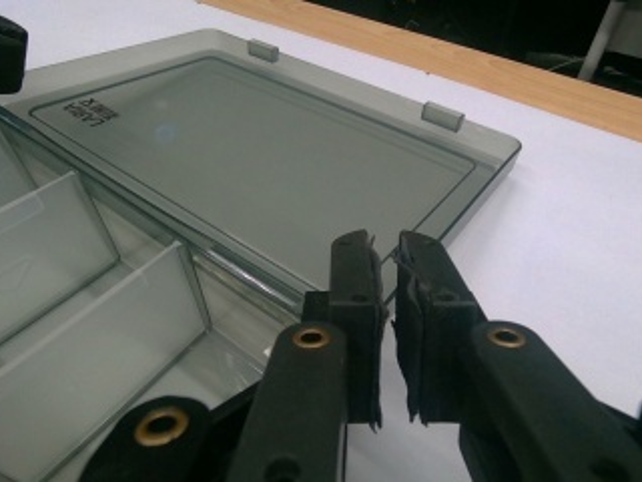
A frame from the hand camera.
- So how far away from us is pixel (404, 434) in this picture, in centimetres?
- Approximately 12.2 centimetres
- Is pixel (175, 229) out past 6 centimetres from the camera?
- Yes
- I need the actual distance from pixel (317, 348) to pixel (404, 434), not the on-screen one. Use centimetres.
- Approximately 7.1 centimetres
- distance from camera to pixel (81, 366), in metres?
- Approximately 0.107 metres
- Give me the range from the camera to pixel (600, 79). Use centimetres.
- Approximately 160.1 centimetres
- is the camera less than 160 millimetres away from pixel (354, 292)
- Yes
